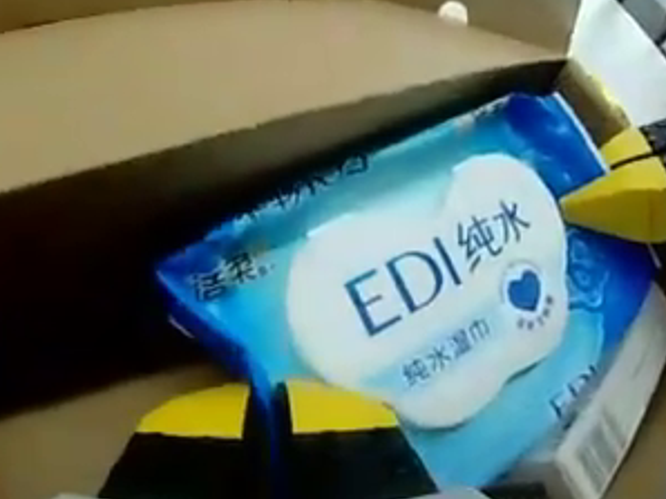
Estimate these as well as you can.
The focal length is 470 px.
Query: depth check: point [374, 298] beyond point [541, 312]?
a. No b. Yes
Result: a. No
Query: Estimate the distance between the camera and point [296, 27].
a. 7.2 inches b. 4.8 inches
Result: a. 7.2 inches
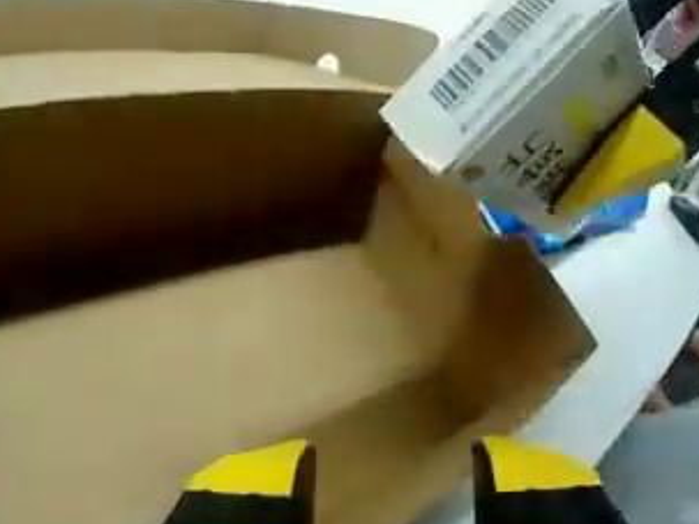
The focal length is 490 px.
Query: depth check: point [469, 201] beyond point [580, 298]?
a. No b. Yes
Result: a. No
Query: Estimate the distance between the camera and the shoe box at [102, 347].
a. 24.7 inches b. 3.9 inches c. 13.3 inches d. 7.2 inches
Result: d. 7.2 inches
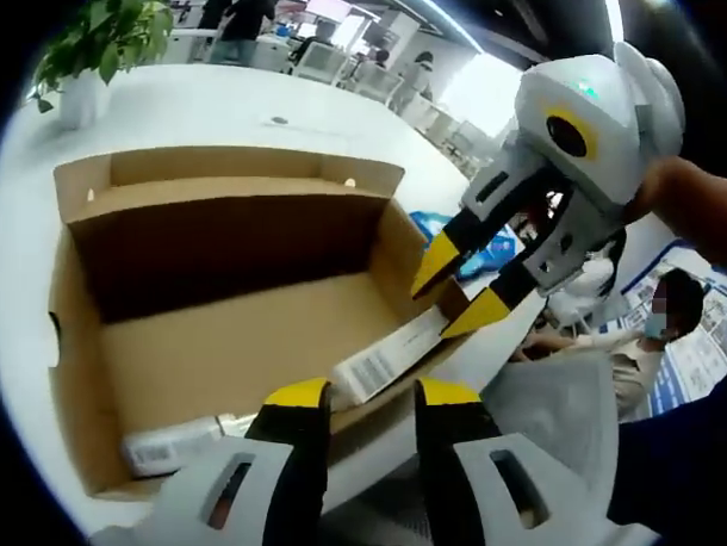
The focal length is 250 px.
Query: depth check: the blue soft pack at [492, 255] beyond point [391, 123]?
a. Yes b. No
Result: b. No
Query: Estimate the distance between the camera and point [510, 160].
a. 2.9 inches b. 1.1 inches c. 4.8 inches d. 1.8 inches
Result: c. 4.8 inches
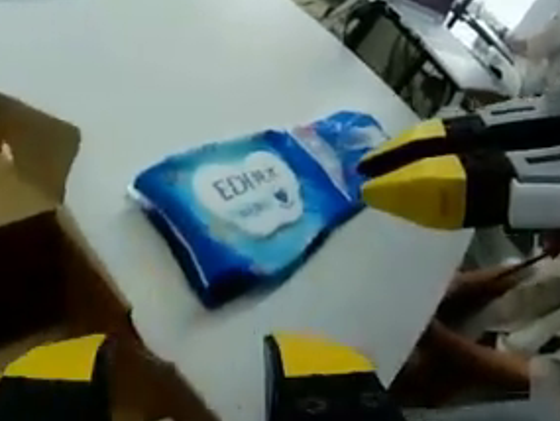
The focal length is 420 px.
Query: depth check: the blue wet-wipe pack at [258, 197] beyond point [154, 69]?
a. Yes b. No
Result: b. No
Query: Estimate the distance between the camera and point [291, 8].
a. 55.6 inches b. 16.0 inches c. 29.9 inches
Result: c. 29.9 inches
